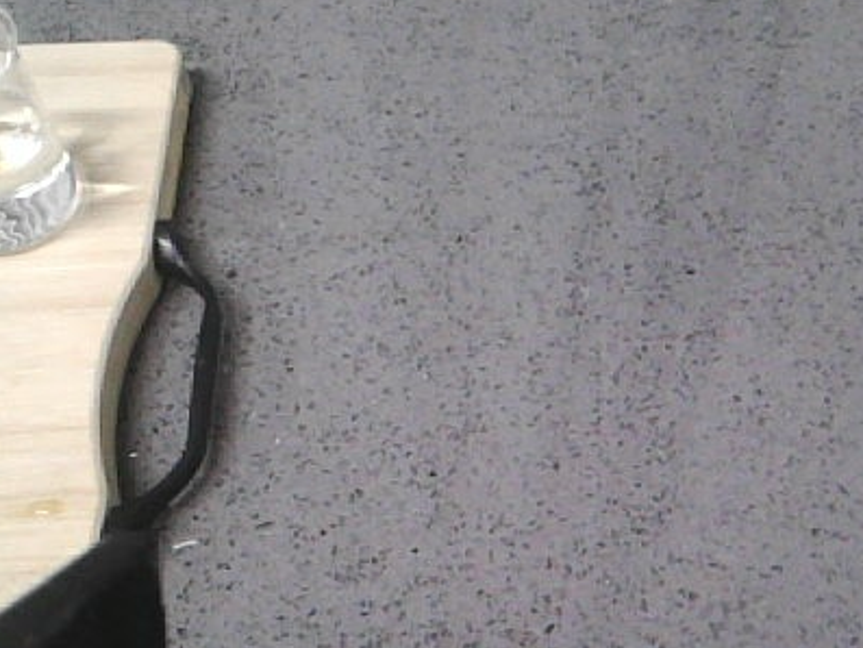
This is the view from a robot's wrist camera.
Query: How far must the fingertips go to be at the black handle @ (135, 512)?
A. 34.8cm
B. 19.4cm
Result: B
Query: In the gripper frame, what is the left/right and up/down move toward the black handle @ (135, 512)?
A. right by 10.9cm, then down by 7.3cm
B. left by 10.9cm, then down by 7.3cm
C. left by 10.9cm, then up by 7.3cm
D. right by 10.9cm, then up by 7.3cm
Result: B
